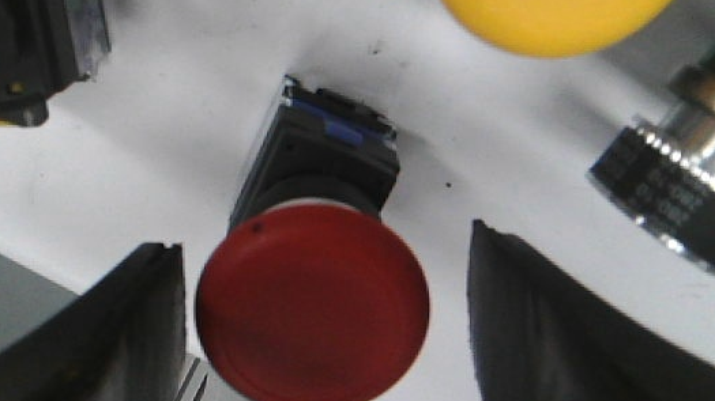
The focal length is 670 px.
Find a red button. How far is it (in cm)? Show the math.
Pixel: (312, 297)
Opposite edges: (196, 309), (428, 309)
Span in the image = 428 - 196 = 232 px
Actual span ~ 3.7 cm
Distance = focal length * actual span / span in the image = 670 * 3.7 / 232 = 10.7 cm
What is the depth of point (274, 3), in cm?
16.5
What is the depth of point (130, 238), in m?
0.187
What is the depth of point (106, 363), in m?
0.082
